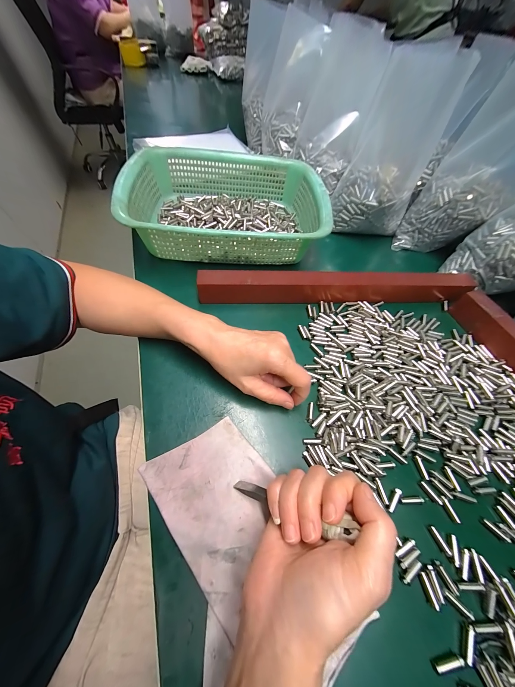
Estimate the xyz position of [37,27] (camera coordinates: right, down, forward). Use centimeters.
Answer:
(-104.9, -150.4, 105.8)

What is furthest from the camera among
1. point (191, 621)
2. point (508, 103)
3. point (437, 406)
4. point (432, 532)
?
point (508, 103)

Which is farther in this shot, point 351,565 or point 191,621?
point 191,621

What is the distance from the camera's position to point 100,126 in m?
1.544

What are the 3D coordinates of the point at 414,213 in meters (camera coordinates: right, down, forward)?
(0.278, -0.232, 0.394)

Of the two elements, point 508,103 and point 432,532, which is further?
point 508,103

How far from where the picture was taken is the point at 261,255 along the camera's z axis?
0.332m

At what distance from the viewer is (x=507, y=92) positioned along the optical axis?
283 mm

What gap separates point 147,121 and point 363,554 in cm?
104.8

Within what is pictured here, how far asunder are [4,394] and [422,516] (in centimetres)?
38.3

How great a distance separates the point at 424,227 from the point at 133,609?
713 millimetres

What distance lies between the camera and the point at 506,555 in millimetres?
190

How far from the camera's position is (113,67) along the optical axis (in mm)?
1310

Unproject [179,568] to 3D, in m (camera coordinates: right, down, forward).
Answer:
(-0.060, 0.173, 0.171)

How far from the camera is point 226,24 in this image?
0.882 m

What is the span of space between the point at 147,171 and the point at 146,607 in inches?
24.63

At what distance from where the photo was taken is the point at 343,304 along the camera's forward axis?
0.326 m

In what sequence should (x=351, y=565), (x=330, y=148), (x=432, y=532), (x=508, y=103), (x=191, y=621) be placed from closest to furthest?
(x=351, y=565) < (x=191, y=621) < (x=432, y=532) < (x=508, y=103) < (x=330, y=148)

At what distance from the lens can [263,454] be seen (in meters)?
0.218

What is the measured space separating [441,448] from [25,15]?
2235 millimetres

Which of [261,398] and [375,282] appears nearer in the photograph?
[261,398]

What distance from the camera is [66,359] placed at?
0.367 meters

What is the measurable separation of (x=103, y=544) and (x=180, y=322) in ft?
1.019
